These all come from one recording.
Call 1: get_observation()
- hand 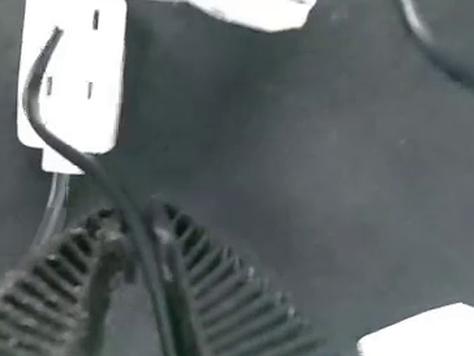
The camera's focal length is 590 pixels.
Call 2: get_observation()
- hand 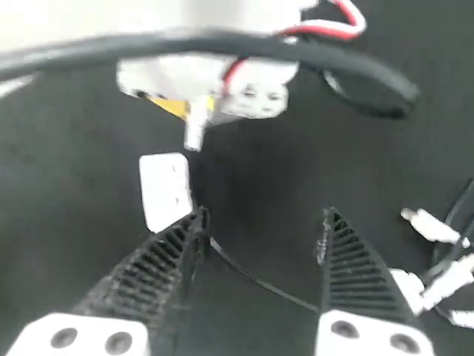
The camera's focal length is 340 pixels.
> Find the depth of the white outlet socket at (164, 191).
I'd estimate 22.5 centimeters.
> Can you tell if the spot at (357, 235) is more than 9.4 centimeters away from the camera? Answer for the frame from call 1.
yes
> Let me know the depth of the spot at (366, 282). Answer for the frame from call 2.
Somewhere near 9.7 centimeters.
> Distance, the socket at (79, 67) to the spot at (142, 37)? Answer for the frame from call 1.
Roughly 2.9 centimeters in a straight line.
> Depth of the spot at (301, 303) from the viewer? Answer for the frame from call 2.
Around 23.8 centimeters.
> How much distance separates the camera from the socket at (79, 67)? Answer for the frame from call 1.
That's 18.0 centimeters.
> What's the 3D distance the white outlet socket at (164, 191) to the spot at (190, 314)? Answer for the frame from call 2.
About 8.5 centimeters, straight-line.
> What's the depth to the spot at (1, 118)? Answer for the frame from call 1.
Around 18.8 centimeters.
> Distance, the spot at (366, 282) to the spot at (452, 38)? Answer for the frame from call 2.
About 28.8 centimeters, straight-line.
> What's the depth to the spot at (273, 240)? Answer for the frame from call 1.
The depth is 22.0 centimeters.
